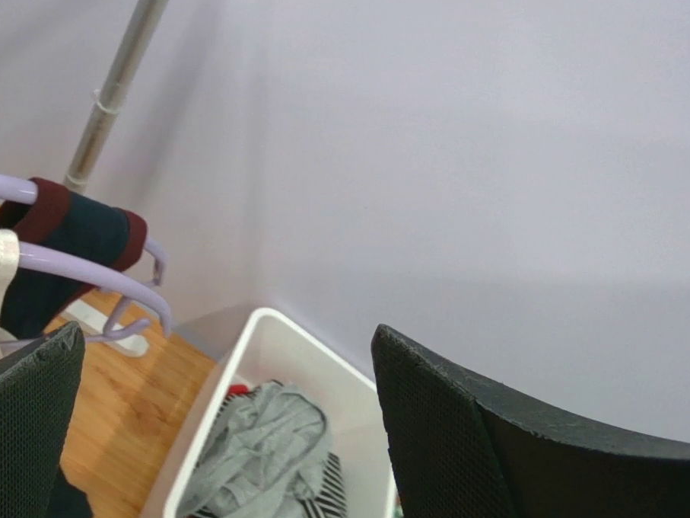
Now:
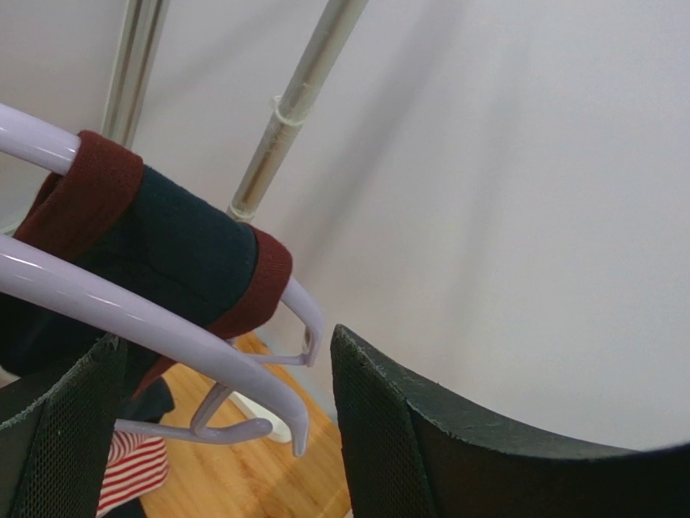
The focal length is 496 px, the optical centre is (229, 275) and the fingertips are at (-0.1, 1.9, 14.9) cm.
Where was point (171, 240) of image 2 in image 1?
[83, 230]
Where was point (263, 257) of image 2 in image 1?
[132, 226]
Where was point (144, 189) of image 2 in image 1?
[72, 204]
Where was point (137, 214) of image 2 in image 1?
[64, 221]
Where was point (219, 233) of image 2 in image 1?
[109, 219]
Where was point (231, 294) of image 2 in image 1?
[117, 249]
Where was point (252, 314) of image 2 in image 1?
[129, 259]
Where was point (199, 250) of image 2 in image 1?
[99, 231]
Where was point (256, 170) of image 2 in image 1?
[86, 147]
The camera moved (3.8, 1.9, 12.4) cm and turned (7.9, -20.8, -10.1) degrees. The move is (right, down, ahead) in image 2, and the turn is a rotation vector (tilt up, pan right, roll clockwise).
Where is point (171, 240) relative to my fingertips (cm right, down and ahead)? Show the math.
In image 1: (83, 230)
Lens distortion: small
With the camera's turn undone = (83, 230) rotated by (-7.9, 20.8, 10.1) degrees = (270, 291)
Disparity in x = 270 − 171 = 99 px
Pixels from centre = 270 − 229 = 41 px
Depth = (focal length × move right − pixels from centre × move ahead) / disparity = (496 × 3.8 − 41 × 12.4) / 99 = (1884.8 − 508.4) / 99 = 1376.4 / 99 = 13.9 cm
Right of the camera = (x − centre x) × depth / focal length = (171 − 229) × 13.9 / 496 = -1.6 cm
Down from the camera = (y − centre y) × depth / focal length = (240 − 275) × 13.9 / 496 = -1.0 cm
From the fingertips = (right, down, depth) − fingertips = (-1.6, -1.0, 13.9) − (-0.1, 1.9, 14.9) = (-1.5, -2.9, -1.0) cm
Between the fingers? no
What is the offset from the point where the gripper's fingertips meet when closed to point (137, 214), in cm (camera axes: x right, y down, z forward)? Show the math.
In image 1: (64, 221)
Lens distortion: small
With the camera's turn undone = (64, 221) rotated by (-7.9, 20.8, 10.1) degrees = (255, 280)
Disparity in x = 255 − 137 = 118 px
Pixels from centre = 255 − 229 = 26 px
Depth = (focal length × move right − pixels from centre × move ahead) / disparity = (496 × 3.8 − 26 × 12.4) / 118 = (1884.8 − 322.4) / 118 = 1562.4 / 118 = 13.2 cm
Right of the camera = (x − centre x) × depth / focal length = (137 − 229) × 13.2 / 496 = -2.4 cm
Down from the camera = (y − centre y) × depth / focal length = (214 − 275) × 13.2 / 496 = -1.6 cm
From the fingertips = (right, down, depth) − fingertips = (-2.4, -1.6, 13.2) − (-0.1, 1.9, 14.9) = (-2.3, -3.5, -1.7) cm
Between the fingers? no
